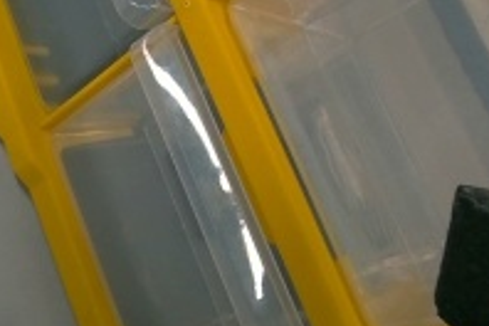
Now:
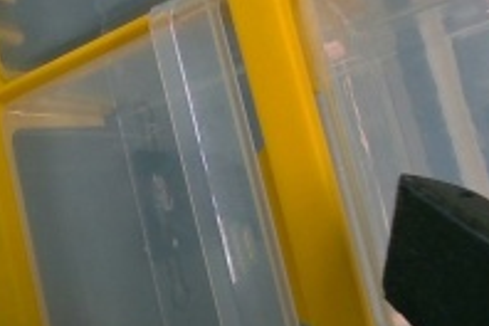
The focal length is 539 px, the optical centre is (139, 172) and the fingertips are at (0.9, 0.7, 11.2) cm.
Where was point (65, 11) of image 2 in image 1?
[89, 52]
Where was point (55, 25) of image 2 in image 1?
[81, 65]
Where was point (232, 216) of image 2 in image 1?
[214, 192]
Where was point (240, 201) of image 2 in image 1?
[216, 179]
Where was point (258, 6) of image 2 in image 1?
[201, 29]
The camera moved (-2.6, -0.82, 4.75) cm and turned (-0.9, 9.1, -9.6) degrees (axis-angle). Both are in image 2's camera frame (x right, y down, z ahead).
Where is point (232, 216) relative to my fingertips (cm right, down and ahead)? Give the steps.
In image 1: (214, 192)
Lens distortion: small
Without the rotation = (214, 192) rotated by (0.9, -9.1, 9.6) degrees = (125, 188)
Parallax in x = 125 − 232 = -107 px
Pixels from centre = 125 − 139 = -14 px
Depth = (focal length × move right − pixels from centre × move ahead) / parallax = (539 × (-2.6) − (-14) × 4.75) / (-107) = (-1401.4 − (-66.5)) / (-107) = -1334.9 / (-107) = 12.5 cm
Right of the camera = (x − centre x) × depth / focal length = (232 − 139) × 12.5 / 539 = 2.2 cm
Down from the camera = (y − centre y) × depth / focal length = (216 − 172) × 12.5 / 539 = 1.0 cm
Offset = (right, down, depth) − fingertips = (2.2, 1.0, 12.5) − (0.9, 0.7, 11.2) = (1.3, 0.3, 1.3) cm
Would closing now pinch that exact spot? maybe
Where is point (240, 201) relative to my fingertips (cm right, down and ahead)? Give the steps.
In image 1: (216, 179)
Lens distortion: small
Without the rotation = (216, 179) rotated by (0.9, -9.1, 9.6) degrees = (129, 176)
Parallax in x = 129 − 240 = -111 px
Pixels from centre = 129 − 139 = -10 px
Depth = (focal length × move right − pixels from centre × move ahead) / parallax = (539 × (-2.6) − (-10) × 4.75) / (-111) = (-1401.4 − (-47.5)) / (-111) = -1353.9 / (-111) = 12.2 cm
Right of the camera = (x − centre x) × depth / focal length = (240 − 139) × 12.2 / 539 = 2.3 cm
Down from the camera = (y − centre y) × depth / focal length = (201 − 172) × 12.2 / 539 = 0.7 cm
Offset = (right, down, depth) − fingertips = (2.3, 0.7, 12.2) − (0.9, 0.7, 11.2) = (1.4, 0.0, 1.0) cm
Would closing now pinch that exact spot? maybe
